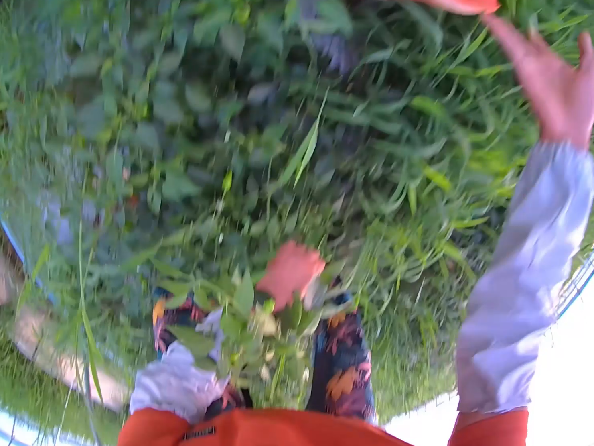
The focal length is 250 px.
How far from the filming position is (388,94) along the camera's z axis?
0.428 m

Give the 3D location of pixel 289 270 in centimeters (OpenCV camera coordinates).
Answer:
(-1.2, 7.6, 39.0)

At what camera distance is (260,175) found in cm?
47.9

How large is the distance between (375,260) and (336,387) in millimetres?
334

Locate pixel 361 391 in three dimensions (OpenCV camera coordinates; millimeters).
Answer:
(144, 380, 449)

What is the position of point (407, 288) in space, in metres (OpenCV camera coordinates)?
(0.497, 0.292, 1.002)

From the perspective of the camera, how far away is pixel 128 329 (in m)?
0.569

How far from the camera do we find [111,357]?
0.769 metres

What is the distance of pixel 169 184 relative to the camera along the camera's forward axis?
0.328 meters

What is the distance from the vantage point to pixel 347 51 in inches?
20.09

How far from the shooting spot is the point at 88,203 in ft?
1.122

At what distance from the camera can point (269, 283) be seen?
377mm

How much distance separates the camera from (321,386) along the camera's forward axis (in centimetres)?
47.6

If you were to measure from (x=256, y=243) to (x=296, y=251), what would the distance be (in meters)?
0.131
